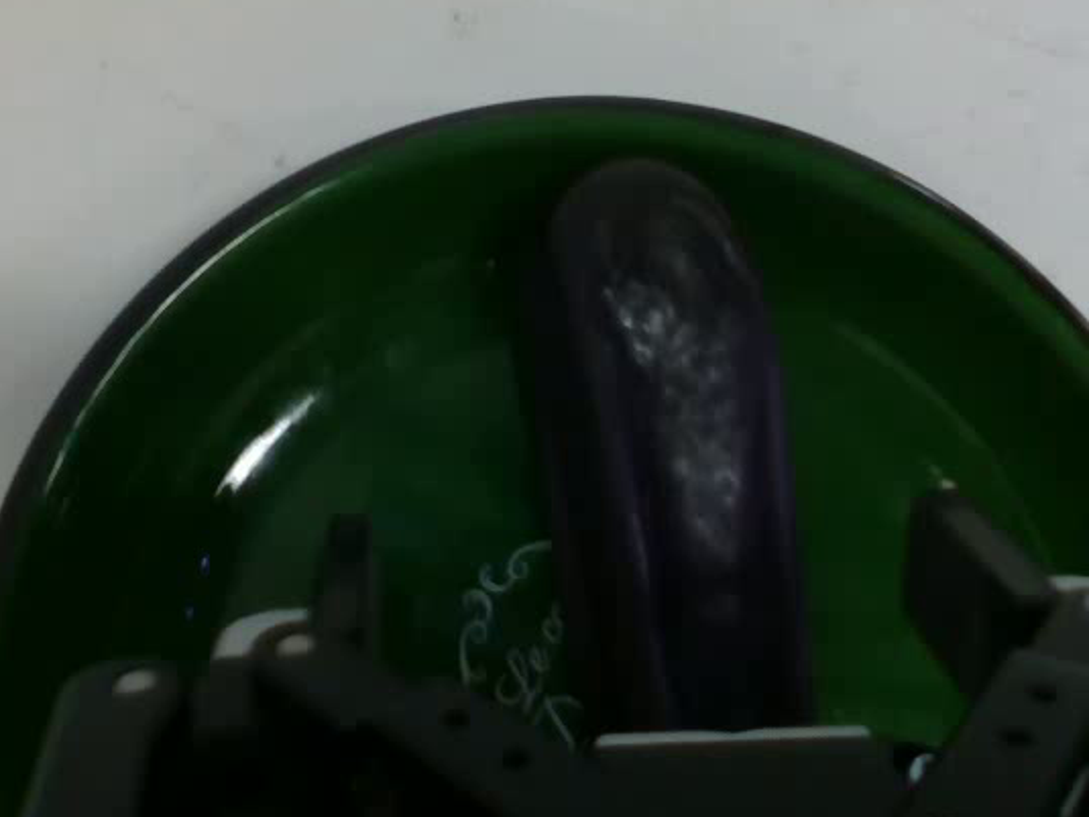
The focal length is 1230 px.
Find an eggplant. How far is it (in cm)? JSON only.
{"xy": [682, 461], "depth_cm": 19.2}
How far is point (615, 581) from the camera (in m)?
0.193
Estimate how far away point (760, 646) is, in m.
0.192
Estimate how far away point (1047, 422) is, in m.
0.223
